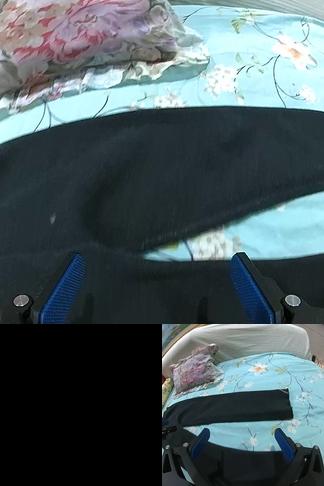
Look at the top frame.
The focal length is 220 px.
how far away is the ruffled floral pillow near (60, 23) from the camera in this shot
A. 9.5 inches B. 18.7 inches C. 26.3 inches D. 13.3 inches
A. 9.5 inches
Compute the depth of the point at (269, 226) in camera coordinates.
A. 13.3 inches B. 7.4 inches
B. 7.4 inches
Depth-wise, which is further back, the point at (264, 103) or the point at (283, 323)?
A. the point at (264, 103) B. the point at (283, 323)
A. the point at (264, 103)
Quick one: depth of the point at (191, 256)?
A. 7.0 inches B. 4.3 inches C. 11.5 inches D. 2.6 inches
A. 7.0 inches
